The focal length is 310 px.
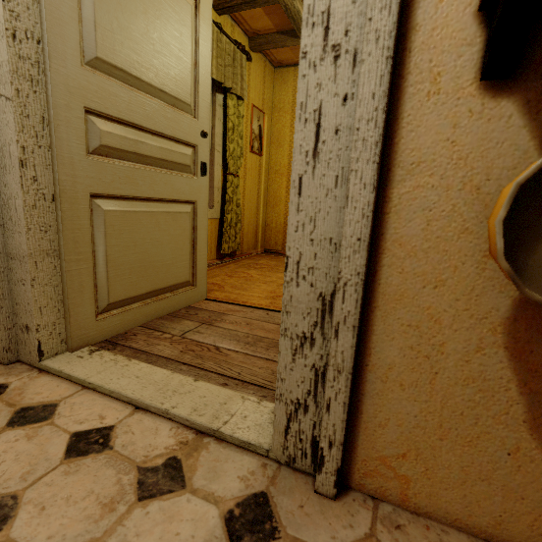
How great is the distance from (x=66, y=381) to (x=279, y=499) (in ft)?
3.26

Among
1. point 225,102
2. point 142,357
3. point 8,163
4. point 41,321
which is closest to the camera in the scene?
point 8,163

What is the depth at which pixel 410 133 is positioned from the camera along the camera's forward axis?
2.24ft

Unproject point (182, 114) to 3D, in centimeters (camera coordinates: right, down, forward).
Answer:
(-55, -96, 195)

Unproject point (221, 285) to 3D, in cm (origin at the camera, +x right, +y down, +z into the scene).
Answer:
(-47, 14, 296)

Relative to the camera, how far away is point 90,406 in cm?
113

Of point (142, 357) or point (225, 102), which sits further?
point (225, 102)

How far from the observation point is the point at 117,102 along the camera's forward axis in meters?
1.52

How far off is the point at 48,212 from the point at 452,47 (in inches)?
58.1

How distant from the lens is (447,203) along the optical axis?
68 cm

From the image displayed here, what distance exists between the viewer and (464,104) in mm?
641

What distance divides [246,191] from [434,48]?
4150mm

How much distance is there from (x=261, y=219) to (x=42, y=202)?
162 inches

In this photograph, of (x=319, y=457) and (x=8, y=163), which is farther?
(x=8, y=163)

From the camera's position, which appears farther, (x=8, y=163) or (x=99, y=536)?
(x=8, y=163)

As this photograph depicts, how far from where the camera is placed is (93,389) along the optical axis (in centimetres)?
123

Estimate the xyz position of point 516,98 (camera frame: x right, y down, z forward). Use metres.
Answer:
(0.46, -0.33, 0.61)

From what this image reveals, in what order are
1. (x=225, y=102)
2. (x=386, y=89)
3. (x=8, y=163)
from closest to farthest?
(x=386, y=89), (x=8, y=163), (x=225, y=102)

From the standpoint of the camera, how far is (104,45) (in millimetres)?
1424

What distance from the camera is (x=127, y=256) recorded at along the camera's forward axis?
169 cm

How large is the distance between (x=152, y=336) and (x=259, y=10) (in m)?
3.82

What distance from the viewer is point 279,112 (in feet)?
16.6

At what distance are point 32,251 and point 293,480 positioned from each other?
1299mm
